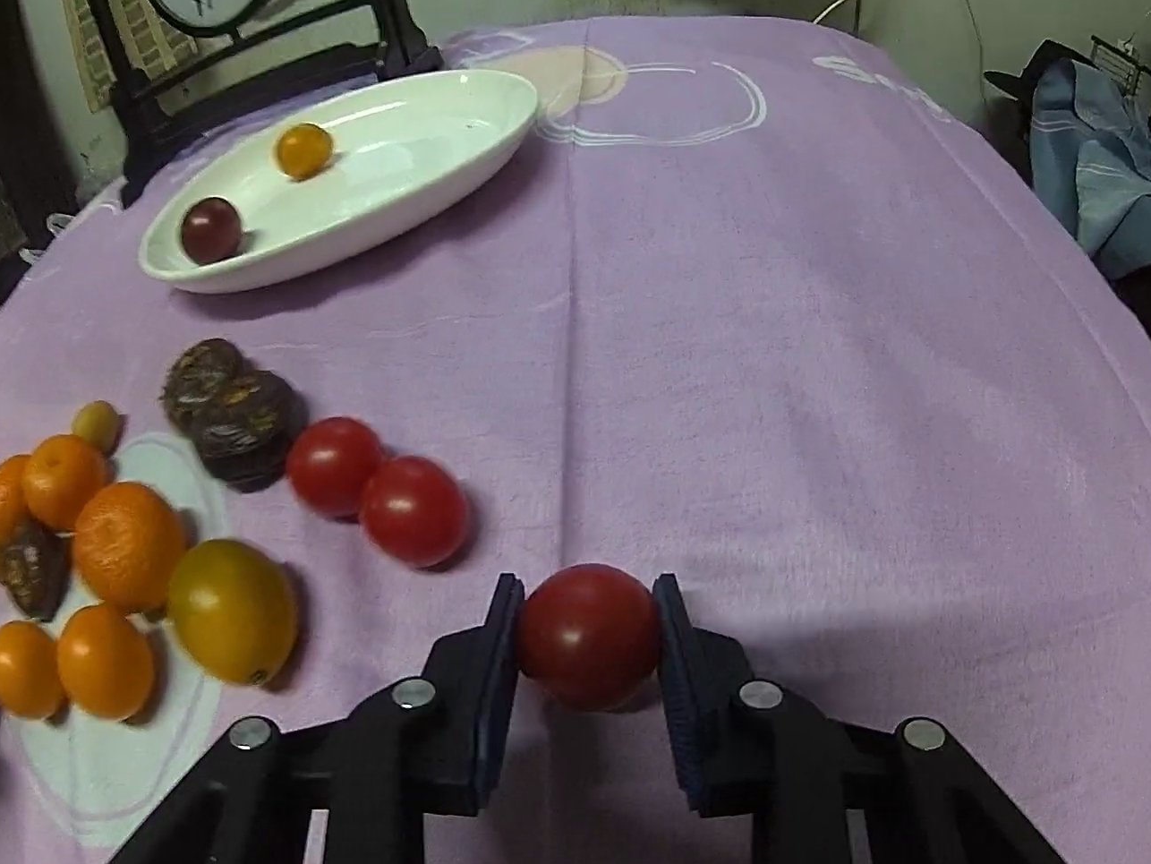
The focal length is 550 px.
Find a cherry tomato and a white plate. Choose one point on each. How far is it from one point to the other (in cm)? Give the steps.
Cherry tomato: at (587, 630), depth: about 9.8 cm
White plate: at (418, 141), depth: about 30.7 cm
Difference in the image plane: about 26.0 cm
Depth difference = 30.7 - 9.8 = 20.9 cm
Distance = sqrt(difference in the image plane^2 + depth difference^2) = sqrt(26.0^2 + 20.9^2) = 33.4 cm
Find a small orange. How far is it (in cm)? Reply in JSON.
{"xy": [130, 542], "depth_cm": 12.5}
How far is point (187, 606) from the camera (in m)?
0.107
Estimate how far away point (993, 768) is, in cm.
8.8
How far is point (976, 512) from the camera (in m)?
0.129
